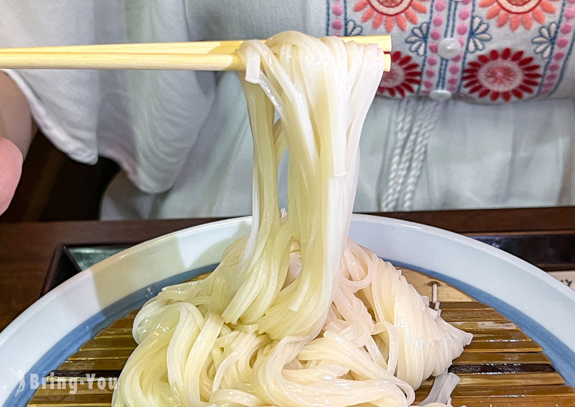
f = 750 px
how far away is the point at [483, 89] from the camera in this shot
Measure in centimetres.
38.8 cm
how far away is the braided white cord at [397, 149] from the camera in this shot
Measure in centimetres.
41.5 cm
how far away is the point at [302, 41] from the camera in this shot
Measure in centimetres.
27.6 cm
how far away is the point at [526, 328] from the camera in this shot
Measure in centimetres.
32.6 cm
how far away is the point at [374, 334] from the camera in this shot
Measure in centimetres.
32.2 cm
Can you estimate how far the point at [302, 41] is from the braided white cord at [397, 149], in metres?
0.153 m
